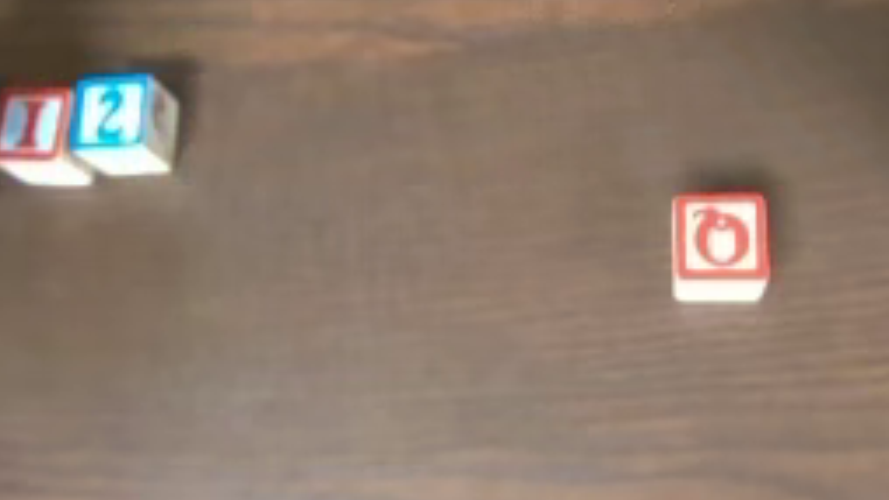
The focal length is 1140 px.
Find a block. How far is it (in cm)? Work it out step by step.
Position in the image: (722, 218)
Edge pixels: (721, 194), (721, 302)
Size in the image = 302 - 194 = 108 px
Physical size ≈ 3.7 cm
Distance = focal length · physical size / size in the image = 1140 · 3.7 / 108 = 39.1 cm
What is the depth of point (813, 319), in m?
0.391
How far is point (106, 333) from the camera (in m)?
0.430
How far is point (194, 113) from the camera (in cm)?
45.6
